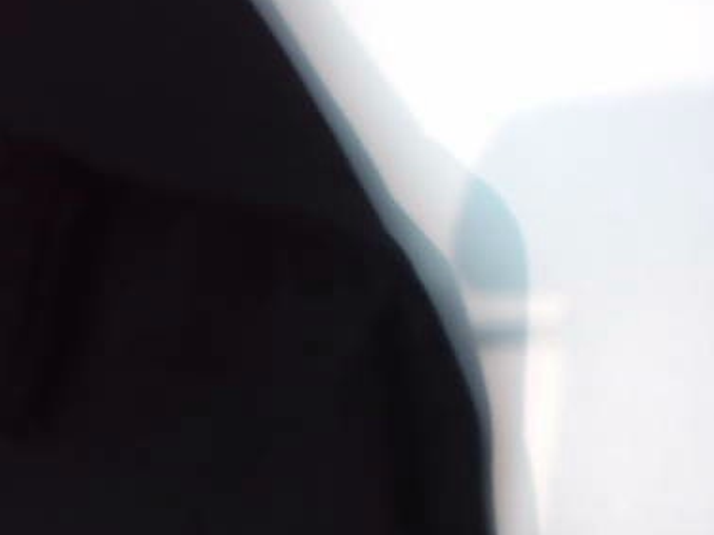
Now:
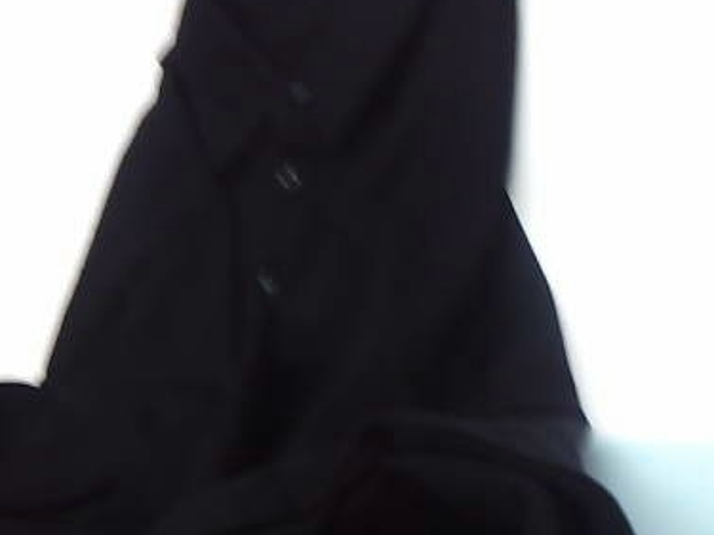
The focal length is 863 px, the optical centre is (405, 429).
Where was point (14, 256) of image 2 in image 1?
out of view
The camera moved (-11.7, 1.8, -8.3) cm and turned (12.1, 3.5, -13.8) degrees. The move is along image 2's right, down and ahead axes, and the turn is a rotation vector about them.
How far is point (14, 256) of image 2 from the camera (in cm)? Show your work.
In image 1: out of view, so can't triangulate
Depth by eye ≈ 54.2 cm
